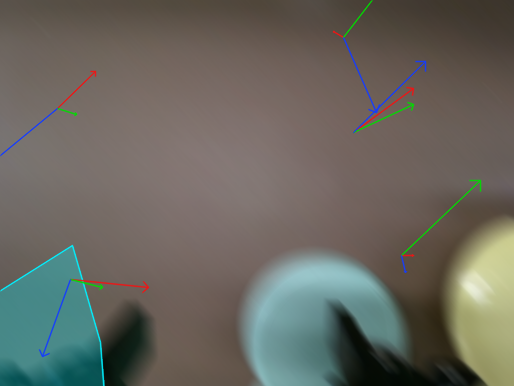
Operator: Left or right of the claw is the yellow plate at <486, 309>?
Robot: right
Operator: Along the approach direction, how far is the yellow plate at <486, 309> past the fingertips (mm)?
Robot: 138
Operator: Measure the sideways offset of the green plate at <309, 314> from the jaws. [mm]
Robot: 64 right
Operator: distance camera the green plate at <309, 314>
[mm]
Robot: 333
